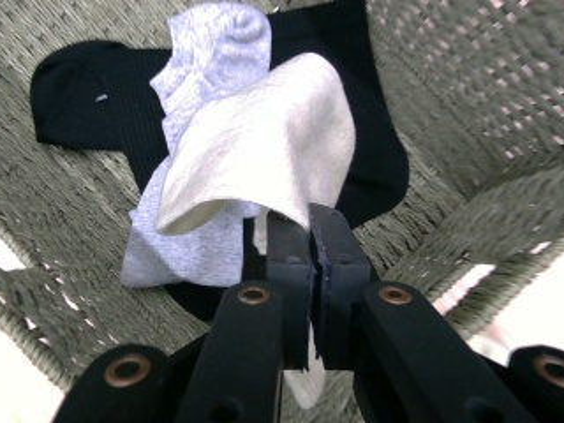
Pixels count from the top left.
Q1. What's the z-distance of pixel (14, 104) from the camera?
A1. Pixel (14, 104) sits about 25.6cm away.

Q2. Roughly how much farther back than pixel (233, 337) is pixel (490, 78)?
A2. 15.9cm, approximately.

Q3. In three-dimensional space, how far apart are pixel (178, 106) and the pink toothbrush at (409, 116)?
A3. The camera can't see the pink toothbrush from here.

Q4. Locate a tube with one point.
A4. I'd need a view that shows the tube, and this one doesn't.

